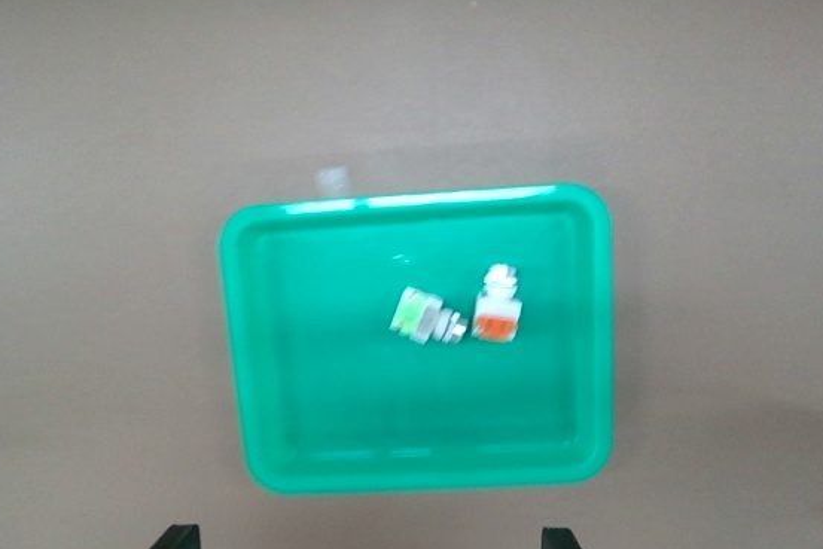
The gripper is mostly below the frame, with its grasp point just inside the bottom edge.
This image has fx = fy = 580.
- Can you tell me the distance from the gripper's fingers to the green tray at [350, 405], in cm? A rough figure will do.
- 38 cm
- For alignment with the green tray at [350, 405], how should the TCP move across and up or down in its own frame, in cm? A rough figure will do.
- left: 5 cm, down: 5 cm
